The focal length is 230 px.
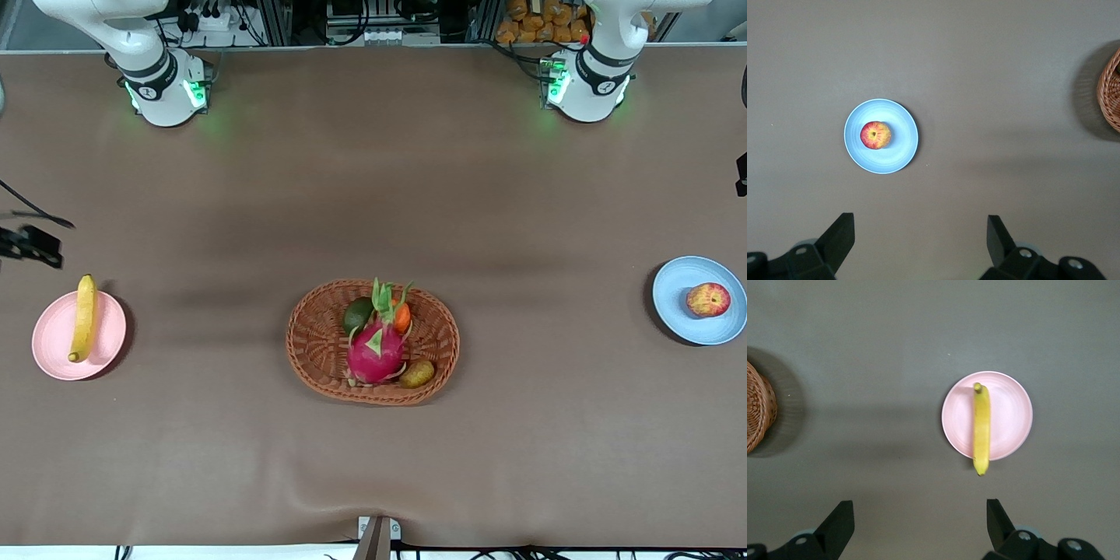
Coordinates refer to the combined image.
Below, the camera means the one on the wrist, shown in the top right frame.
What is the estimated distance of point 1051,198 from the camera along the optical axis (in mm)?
612

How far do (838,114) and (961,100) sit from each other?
1.107 feet

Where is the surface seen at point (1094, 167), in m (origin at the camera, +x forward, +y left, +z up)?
(0.592, -0.422, -0.066)

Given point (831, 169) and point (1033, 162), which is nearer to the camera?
point (1033, 162)

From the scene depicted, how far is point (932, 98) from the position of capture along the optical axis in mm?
594

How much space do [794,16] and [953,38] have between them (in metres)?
0.417

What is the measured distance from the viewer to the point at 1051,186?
0.607m

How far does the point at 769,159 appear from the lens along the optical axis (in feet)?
2.135

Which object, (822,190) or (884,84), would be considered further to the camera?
(822,190)

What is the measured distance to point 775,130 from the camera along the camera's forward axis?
2.087 feet

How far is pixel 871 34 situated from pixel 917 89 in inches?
7.15

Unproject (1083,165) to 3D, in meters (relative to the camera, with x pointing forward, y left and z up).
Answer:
(0.593, -0.393, -0.060)

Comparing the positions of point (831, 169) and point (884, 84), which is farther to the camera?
point (831, 169)

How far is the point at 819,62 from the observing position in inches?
23.54

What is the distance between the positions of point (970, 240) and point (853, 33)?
2.130 ft

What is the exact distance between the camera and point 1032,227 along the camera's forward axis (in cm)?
62.8

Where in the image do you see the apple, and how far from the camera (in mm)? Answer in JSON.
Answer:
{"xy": [875, 134], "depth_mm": 557}

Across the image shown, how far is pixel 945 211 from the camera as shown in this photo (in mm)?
639
